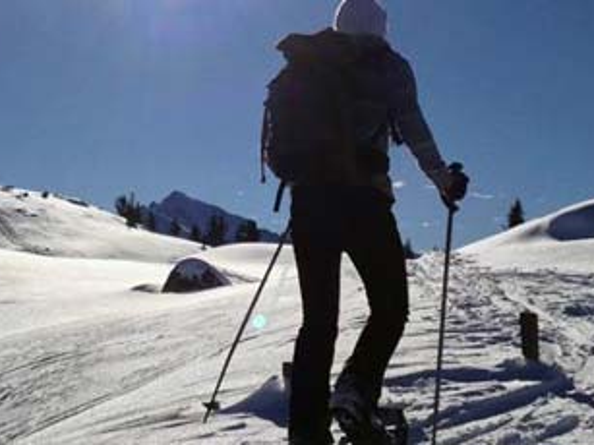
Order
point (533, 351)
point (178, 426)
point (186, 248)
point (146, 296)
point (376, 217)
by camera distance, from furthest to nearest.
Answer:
point (186, 248), point (146, 296), point (533, 351), point (178, 426), point (376, 217)

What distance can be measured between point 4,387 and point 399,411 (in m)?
6.27

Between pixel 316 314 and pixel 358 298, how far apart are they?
9759 mm

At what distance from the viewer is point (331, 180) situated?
419 cm

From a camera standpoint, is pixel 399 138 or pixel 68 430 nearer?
pixel 399 138

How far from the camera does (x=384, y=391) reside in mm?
6099

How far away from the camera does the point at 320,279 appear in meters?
4.25

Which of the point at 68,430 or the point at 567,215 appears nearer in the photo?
the point at 68,430

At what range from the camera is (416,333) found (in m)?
8.91

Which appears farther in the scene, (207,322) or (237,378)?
(207,322)

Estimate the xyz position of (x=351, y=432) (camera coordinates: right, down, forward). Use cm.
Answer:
(27, 107, 424)

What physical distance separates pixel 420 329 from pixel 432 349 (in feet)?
5.60

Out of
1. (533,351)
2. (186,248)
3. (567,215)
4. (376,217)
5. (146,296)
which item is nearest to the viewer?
(376,217)

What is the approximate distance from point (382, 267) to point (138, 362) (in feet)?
21.3

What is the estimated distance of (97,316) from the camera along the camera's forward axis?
65.4ft

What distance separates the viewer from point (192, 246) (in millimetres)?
78439

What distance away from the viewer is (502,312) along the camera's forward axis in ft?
36.9

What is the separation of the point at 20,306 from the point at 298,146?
22.8 m

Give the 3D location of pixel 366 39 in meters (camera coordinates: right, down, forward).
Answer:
(0.35, -0.94, 4.30)

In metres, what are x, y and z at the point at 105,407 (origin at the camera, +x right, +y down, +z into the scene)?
(-1.71, 1.65, 7.22)

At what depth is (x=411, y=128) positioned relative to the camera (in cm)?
434

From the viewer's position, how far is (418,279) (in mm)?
19655

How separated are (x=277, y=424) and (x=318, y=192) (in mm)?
1759
